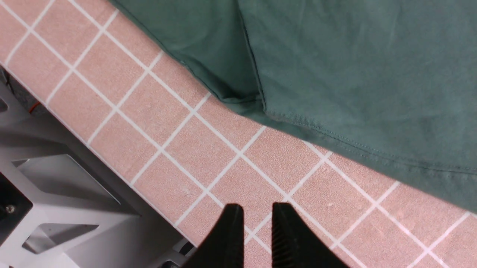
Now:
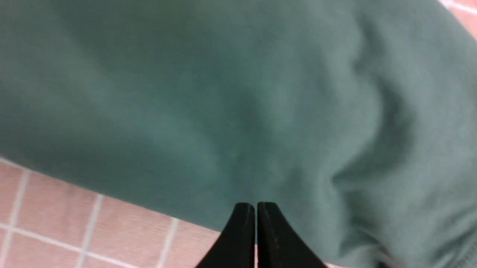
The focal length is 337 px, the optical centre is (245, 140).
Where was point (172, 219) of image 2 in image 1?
out of view
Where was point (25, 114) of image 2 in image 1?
out of view
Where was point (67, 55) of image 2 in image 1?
out of view
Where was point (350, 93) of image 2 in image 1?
out of view
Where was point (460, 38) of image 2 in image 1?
out of view
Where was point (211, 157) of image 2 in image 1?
out of view
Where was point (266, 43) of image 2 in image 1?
out of view
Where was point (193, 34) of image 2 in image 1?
out of view
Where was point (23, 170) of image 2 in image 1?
out of view
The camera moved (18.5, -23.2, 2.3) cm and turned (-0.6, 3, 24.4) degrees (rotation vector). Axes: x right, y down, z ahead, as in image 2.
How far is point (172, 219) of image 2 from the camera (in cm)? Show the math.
Match in image 1: out of view, so can't triangulate
Estimated depth ≈ 20.0 cm
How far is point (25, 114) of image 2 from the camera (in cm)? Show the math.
Match in image 1: out of view, so can't triangulate
Estimated depth ≈ 19.5 cm
